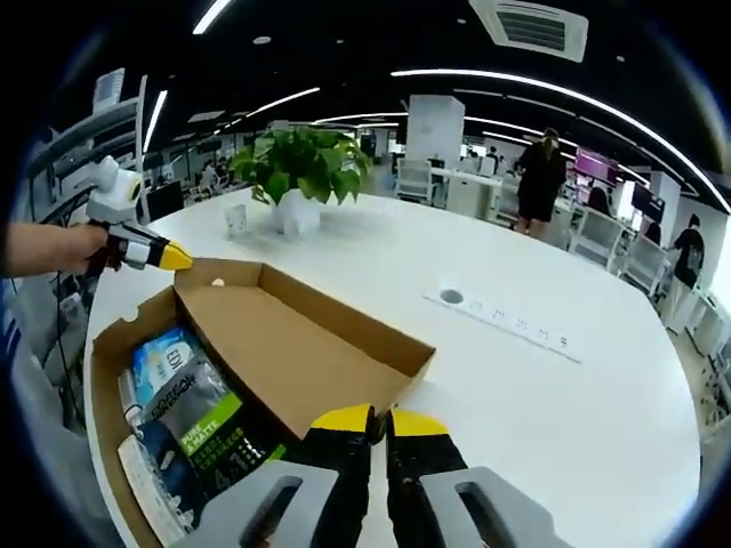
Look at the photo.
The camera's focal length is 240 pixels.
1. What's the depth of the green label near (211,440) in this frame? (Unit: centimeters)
That's 12.3 cm.
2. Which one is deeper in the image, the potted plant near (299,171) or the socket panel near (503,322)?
The potted plant sits farther back.
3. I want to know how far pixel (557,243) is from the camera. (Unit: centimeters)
Depth: 212.9 cm.
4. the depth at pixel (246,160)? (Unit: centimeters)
47.0 cm.
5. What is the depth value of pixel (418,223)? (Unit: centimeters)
Roughly 74.1 cm from the viewpoint.
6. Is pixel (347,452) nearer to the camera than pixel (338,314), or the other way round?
Pixel (347,452) is closest.
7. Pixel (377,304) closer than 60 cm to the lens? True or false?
true
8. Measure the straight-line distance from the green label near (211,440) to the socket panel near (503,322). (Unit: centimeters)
Close to 39.5 cm.
